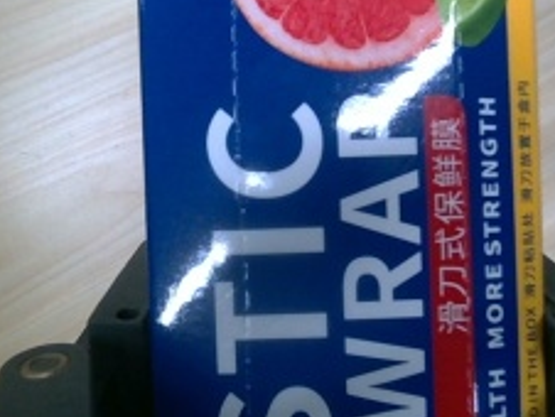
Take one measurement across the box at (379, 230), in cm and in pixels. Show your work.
True size ≈ 5.2 cm
Edge pixels: (149, 239), (541, 225)
Size in the image = √((541 - 149)² + (239 - 225)²) = 392 px
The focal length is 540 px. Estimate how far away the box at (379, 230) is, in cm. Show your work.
Distance = focal length · true size / size in the image = 540 · 5.2 / 392 = 7.2 cm
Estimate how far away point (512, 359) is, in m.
0.07
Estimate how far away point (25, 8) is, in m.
0.26
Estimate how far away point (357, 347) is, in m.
0.07
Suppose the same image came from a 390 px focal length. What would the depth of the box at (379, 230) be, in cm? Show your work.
Distance = focal length · true size / size in the image = 390 · 5.2 / 392 = 5.2 cm
